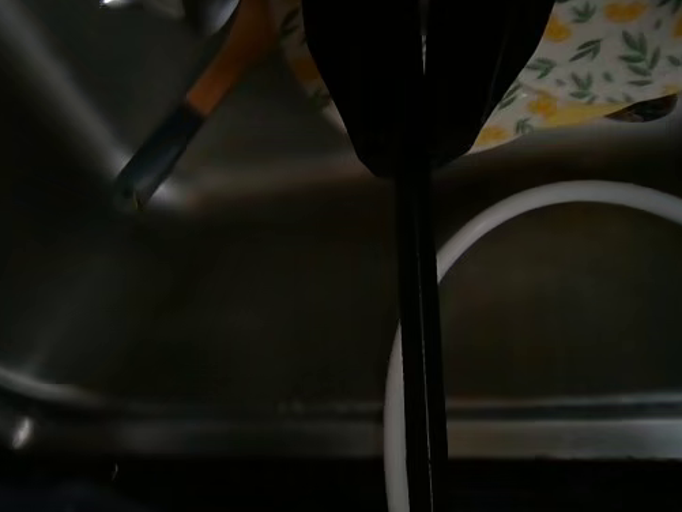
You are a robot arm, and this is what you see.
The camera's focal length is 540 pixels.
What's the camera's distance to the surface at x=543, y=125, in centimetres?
29.4
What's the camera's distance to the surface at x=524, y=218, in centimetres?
27.8
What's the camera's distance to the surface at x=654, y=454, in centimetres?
19.8
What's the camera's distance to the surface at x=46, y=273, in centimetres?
33.4
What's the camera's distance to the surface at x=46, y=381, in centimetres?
31.1
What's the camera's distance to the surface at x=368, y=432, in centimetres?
24.5
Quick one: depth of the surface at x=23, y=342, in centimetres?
31.5
